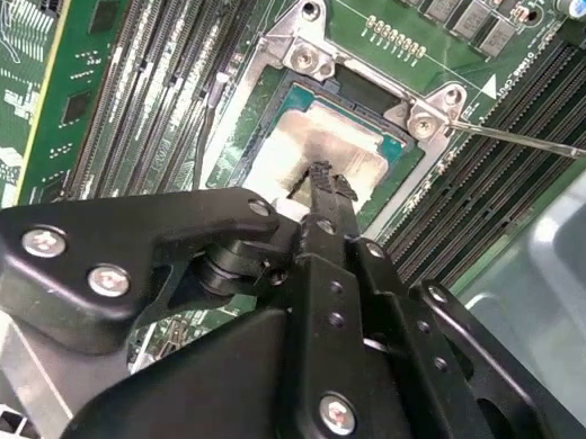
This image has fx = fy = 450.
Determine the distance from the surface at [364, 283] to the surface at [105, 202]. [mm] No need to be exact. -> Roughly 61 millimetres
Is the camera more than 90 millimetres away from the surface at [391, 248]? Answer yes or no. -> Yes
Is the surface at [330, 386] further away from the camera than the surface at [21, 184]? Answer yes or no. -> No
Depth difference? the surface at [364, 283] vs. the surface at [105, 202]. [mm] No need to be exact. -> Roughly 24 millimetres
How far does the camera sit from the surface at [70, 134]? [mm] No need to be exact. -> Roughly 142 millimetres
